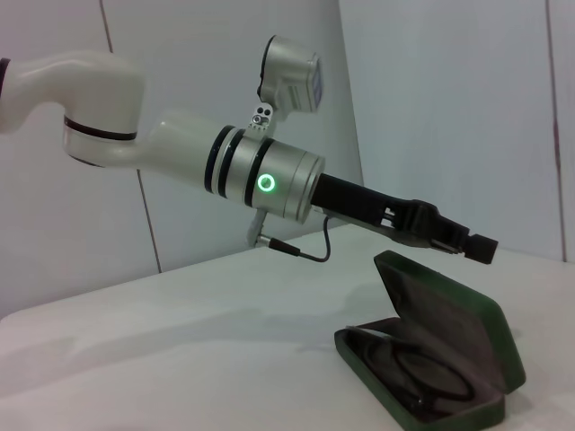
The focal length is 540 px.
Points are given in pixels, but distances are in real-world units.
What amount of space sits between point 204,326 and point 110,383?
121 millimetres

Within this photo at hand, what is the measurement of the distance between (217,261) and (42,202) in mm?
249

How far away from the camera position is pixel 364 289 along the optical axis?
24.47 inches

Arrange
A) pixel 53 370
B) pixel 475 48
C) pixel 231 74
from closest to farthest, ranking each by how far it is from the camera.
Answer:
pixel 53 370
pixel 475 48
pixel 231 74

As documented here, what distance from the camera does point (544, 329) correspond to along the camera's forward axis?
0.474 metres

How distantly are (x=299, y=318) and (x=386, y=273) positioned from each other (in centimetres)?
14.3

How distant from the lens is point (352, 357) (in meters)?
0.446

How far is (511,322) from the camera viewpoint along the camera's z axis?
1.635 feet

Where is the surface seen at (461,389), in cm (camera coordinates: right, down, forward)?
(11.6, 12.0, 38.1)

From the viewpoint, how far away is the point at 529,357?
0.434 metres

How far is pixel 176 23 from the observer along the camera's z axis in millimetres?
752

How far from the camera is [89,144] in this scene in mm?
399

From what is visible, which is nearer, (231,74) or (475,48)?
(475,48)

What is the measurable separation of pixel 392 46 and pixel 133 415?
587 millimetres

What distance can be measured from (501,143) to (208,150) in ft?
1.274

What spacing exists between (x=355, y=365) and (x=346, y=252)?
0.343 meters

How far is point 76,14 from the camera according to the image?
692 millimetres

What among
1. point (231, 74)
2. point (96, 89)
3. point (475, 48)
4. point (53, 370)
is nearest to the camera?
point (96, 89)

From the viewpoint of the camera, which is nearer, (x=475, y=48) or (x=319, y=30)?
(x=475, y=48)

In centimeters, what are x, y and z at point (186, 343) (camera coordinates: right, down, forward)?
(-10.6, 12.5, 54.0)

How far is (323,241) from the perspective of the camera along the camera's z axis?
84.8 cm

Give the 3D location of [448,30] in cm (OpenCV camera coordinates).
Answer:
(18.9, -22.8, 66.9)
